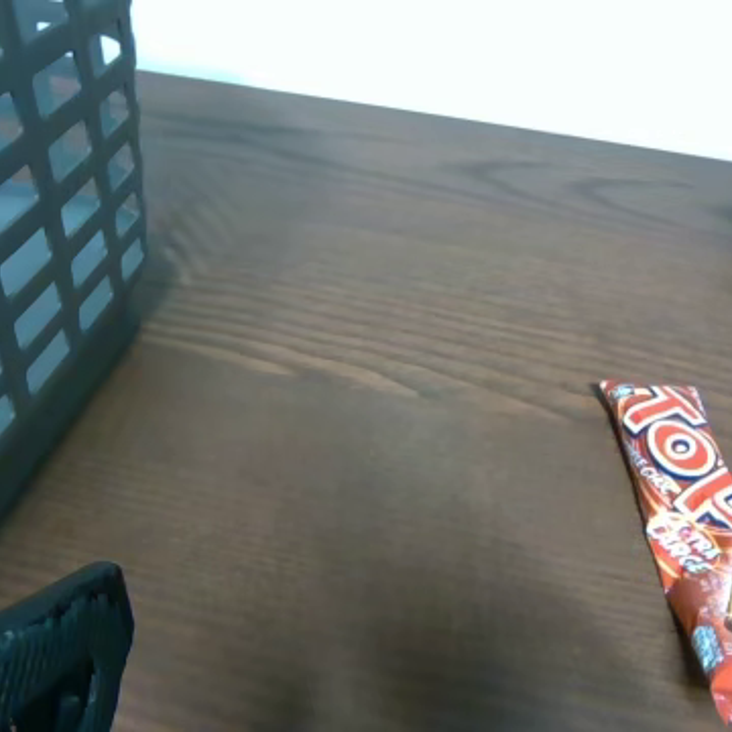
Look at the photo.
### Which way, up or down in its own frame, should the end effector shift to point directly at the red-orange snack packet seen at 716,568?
down

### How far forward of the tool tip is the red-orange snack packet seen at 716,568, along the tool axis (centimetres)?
about 11.6 cm

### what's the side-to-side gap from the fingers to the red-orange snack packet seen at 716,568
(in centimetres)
10.4 cm to the right

